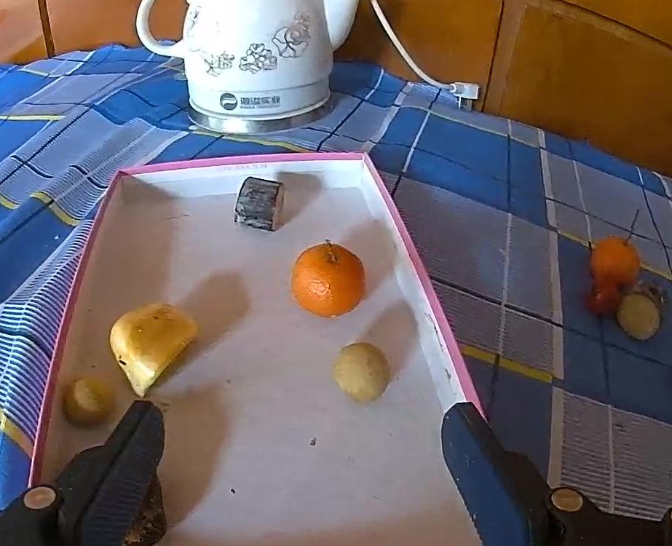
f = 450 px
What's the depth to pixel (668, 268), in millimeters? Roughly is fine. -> ~329 mm.
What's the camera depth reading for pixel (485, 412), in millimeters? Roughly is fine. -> ~215 mm.
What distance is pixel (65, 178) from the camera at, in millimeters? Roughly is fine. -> ~320 mm.
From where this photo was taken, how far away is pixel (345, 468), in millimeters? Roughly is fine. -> ~186 mm.
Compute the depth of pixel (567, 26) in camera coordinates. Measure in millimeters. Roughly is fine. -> ~425 mm.
